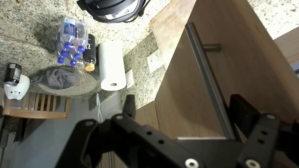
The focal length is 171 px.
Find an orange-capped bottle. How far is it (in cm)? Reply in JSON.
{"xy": [89, 52], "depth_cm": 97.6}
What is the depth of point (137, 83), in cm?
111.6
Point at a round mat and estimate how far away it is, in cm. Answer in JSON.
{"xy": [90, 84], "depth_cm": 130.6}
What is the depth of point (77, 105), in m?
1.74
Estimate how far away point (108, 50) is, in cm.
108.5
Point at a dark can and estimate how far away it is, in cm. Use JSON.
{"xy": [13, 73], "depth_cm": 91.9}
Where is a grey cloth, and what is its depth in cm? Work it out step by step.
Position in the image: (62, 78)
Edges: (32, 81), (80, 75)
Size in the image = sqrt((80 - 32)^2 + (81 - 75)^2) = 48 px
Real size ≈ 32.1 cm
Distance = focal length * real size / size in the image = 171 * 32.1 / 48 = 114.4 cm
